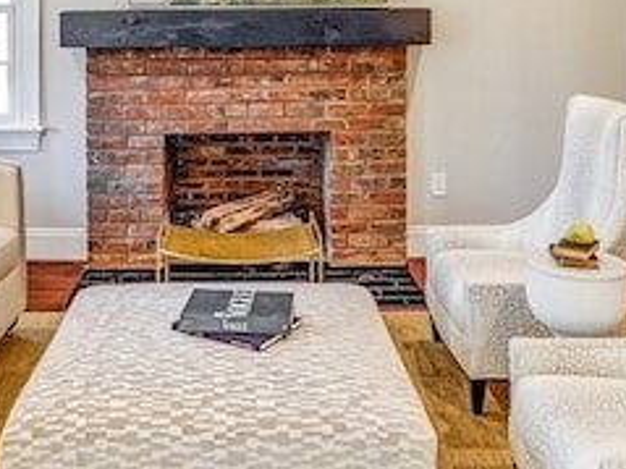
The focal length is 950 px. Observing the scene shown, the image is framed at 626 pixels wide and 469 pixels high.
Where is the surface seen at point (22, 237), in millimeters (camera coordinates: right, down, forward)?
(-1212, 11, 3896)

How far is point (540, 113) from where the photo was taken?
521 centimetres

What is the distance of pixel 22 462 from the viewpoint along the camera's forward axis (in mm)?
2109

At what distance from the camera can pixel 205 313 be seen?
110 inches

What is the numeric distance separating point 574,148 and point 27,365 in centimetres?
220

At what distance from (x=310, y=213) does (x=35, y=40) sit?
5.68 ft

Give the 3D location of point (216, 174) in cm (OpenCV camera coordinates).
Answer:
(-54, -33, 518)

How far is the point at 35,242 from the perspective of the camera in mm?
5075

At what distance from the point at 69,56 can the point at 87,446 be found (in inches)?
126

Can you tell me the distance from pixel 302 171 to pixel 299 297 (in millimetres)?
2188

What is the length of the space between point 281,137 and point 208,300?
232 centimetres

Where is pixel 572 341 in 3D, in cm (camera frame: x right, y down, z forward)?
(64, 26, 253)

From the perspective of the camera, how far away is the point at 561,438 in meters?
2.14

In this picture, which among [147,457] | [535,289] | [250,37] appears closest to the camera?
[147,457]

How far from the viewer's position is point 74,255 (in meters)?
5.10

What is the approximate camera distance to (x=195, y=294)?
3.01 m

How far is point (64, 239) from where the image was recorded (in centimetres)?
507

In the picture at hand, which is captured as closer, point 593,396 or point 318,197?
point 593,396

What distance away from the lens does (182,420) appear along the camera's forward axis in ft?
7.09

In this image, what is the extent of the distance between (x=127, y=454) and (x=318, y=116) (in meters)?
3.04

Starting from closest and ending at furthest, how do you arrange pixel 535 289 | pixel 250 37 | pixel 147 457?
pixel 147 457, pixel 535 289, pixel 250 37

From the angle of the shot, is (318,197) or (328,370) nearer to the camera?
(328,370)

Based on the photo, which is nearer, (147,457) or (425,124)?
(147,457)
